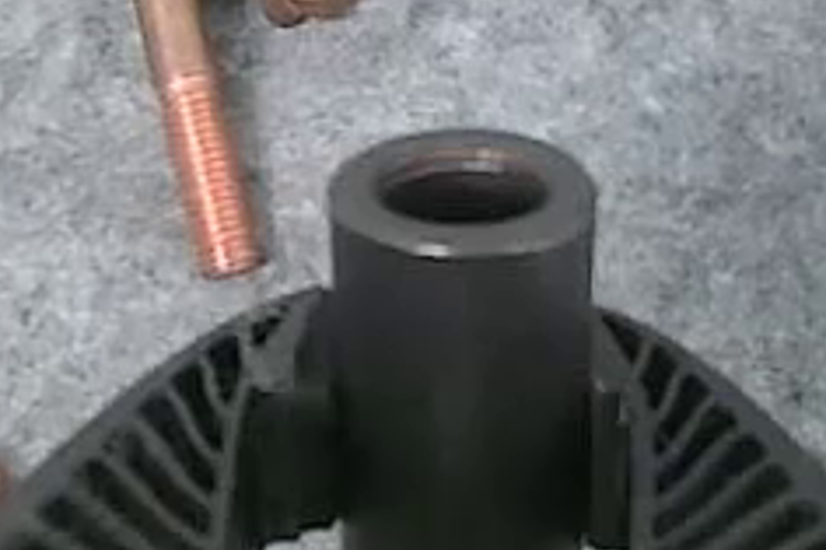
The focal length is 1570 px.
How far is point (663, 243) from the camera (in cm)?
23.5
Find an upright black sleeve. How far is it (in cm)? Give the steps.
Pixel: (460, 373)
Endpoints: (330, 391), (588, 403)
Size in the image = sqrt((588 - 330)**2 + (403 - 391)**2) = 258 px
Actual size ~ 2.0 cm
Distance from the camera = focal length * actual size / size in the image = 1570 * 2.0 / 258 = 12.2 cm
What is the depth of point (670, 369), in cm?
12.3
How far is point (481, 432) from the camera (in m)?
0.119
